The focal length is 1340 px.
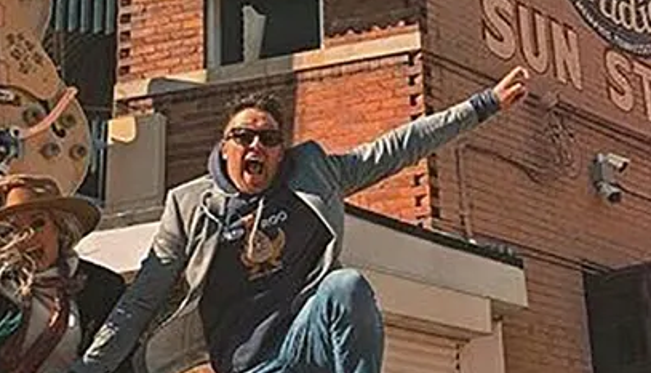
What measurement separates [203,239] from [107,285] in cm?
65

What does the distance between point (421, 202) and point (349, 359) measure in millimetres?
6141

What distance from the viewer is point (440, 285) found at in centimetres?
934

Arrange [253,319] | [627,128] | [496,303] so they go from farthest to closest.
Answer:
[627,128]
[496,303]
[253,319]

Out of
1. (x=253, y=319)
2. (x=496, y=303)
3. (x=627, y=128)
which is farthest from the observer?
(x=627, y=128)

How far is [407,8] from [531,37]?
169cm

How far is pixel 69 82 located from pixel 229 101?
1795 mm

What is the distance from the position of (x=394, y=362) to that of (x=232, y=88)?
2.79 metres

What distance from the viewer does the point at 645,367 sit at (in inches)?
425

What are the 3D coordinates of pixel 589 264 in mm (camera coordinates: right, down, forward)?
(2247, 666, 11440)

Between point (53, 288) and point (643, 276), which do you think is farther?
point (643, 276)

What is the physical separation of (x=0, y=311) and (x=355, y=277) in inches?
57.5

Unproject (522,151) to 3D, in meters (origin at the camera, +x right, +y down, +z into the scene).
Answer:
(1.64, -0.29, 11.18)

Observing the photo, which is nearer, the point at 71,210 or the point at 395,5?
the point at 71,210

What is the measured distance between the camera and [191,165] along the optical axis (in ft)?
35.1

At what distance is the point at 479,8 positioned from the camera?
37.3ft

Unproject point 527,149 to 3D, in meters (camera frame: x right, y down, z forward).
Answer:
(1.69, -0.31, 11.24)

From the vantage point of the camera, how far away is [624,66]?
42.5 feet

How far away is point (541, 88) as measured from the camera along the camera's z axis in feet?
38.3

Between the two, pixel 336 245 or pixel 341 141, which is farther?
pixel 341 141

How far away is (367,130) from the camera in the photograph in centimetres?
1045

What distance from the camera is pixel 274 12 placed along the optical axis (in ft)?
37.1

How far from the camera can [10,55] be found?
8.81 m
